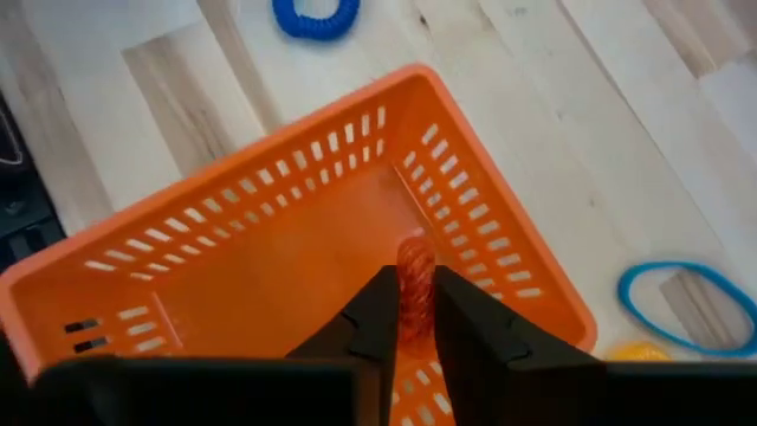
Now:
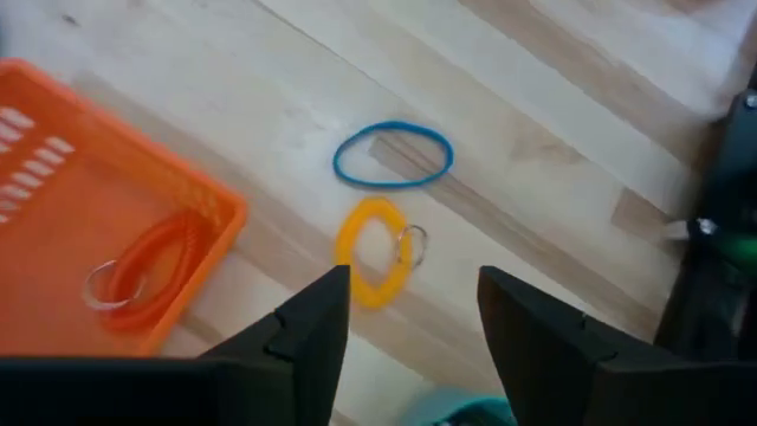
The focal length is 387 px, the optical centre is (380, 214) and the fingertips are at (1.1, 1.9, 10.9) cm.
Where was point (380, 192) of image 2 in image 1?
[657, 339]
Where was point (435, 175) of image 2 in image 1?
[728, 352]
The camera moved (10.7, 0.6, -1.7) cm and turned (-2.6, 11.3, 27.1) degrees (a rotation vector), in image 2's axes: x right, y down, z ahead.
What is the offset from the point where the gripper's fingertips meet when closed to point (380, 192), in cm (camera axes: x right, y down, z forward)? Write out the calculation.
Match in image 1: (657, 339)
Lens distortion: small
Corrected for the turn = (657, 339) rotated by (2.6, -11.3, -27.1) degrees = (574, 201)
Shift in x = 574 − 380 = 194 px
Pixels from centre = 574 − 380 = 194 px
Depth = (focal length × move right − pixels from centre × move ahead) / shift = (387 × 10.7 − 194 × (-1.7)) / 194 = (4140.9 − (-329.8)) / 194 = 4470.7 / 194 = 23.0 cm
Right of the camera = (x − centre x) × depth / focal length = (380 − 380) × 23.0 / 387 = 0.0 cm
Down from the camera = (y − centre y) × depth / focal length = (192 − 214) × 23.0 / 387 = -1.3 cm
Offset = (right, down, depth) − fingertips = (0.0, -1.3, 23.0) − (1.1, 1.9, 10.9) = (-1.1, -3.2, 12.1) cm
Between the fingers? no
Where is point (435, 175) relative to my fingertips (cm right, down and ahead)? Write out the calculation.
Match in image 1: (728, 352)
Lens distortion: small
Corrected for the turn = (728, 352) rotated by (2.6, -11.3, -27.1) degrees = (626, 184)
Shift in x = 626 − 435 = 191 px
Pixels from centre = 626 − 380 = 246 px
Depth = (focal length × move right − pixels from centre × move ahead) / shift = (387 × 10.7 − 246 × (-1.7)) / 191 = (4140.9 − (-418.2)) / 191 = 4559.1 / 191 = 23.9 cm
Right of the camera = (x − centre x) × depth / focal length = (435 − 380) × 23.9 / 387 = 3.4 cm
Down from the camera = (y − centre y) × depth / focal length = (175 − 214) × 23.9 / 387 = -2.4 cm
Offset = (right, down, depth) − fingertips = (3.4, -2.4, 23.9) − (1.1, 1.9, 10.9) = (2.3, -4.3, 13.0) cm
Between the fingers? no
